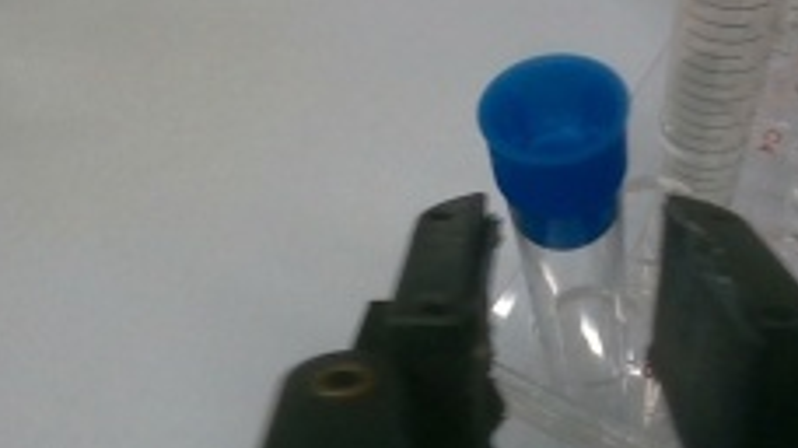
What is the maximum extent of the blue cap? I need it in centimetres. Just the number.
2
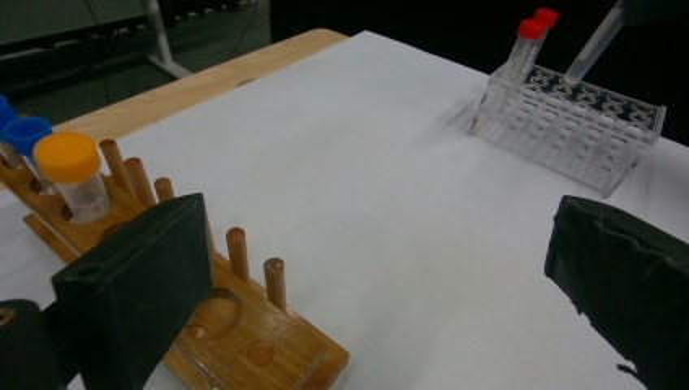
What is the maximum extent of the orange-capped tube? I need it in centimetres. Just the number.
4
